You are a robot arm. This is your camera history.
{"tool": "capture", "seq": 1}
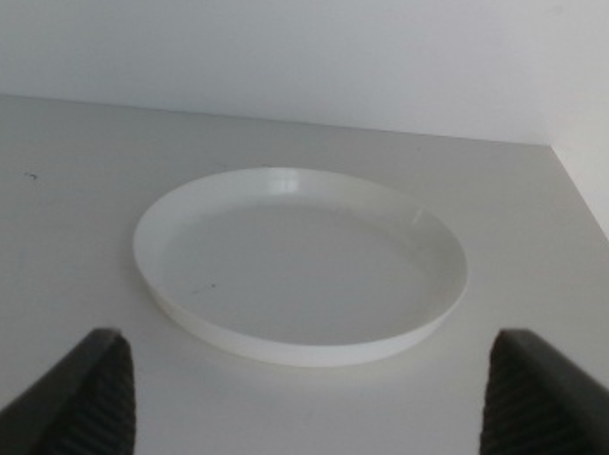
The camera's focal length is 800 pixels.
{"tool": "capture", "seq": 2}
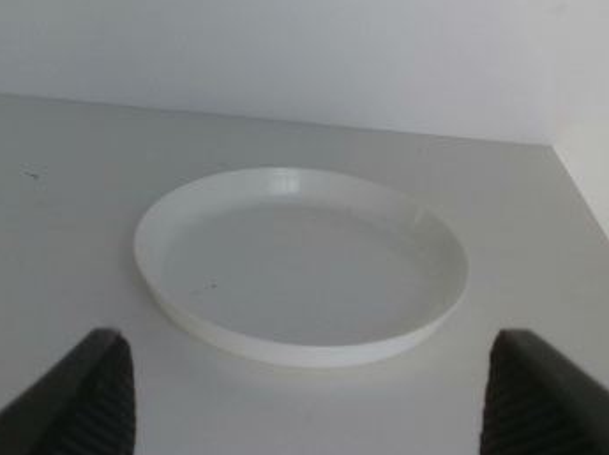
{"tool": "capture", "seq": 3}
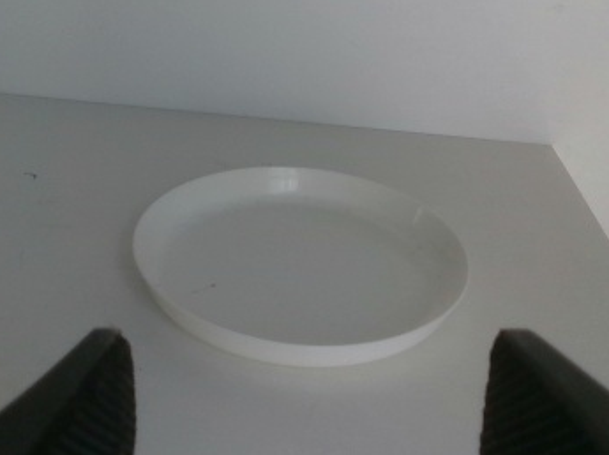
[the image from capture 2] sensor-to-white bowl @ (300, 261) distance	46.2 cm
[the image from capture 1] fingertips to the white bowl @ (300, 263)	34.2 cm
